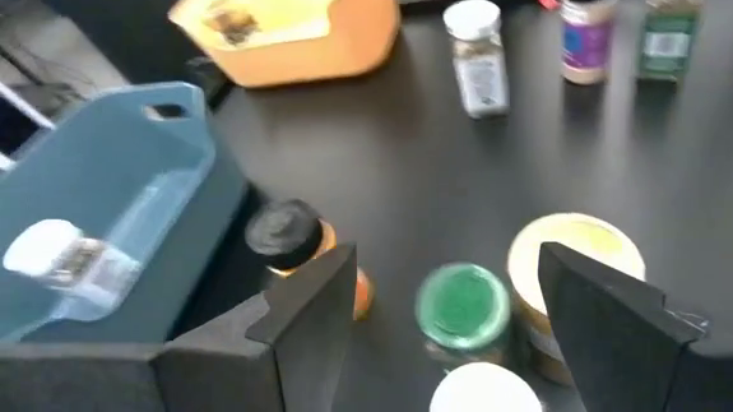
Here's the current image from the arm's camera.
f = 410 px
Question: will need to grip the green lid, how wide is it
Report lengths in cm. Use a full sentence.
Answer: The green lid is approximately 5 centimetres in width.

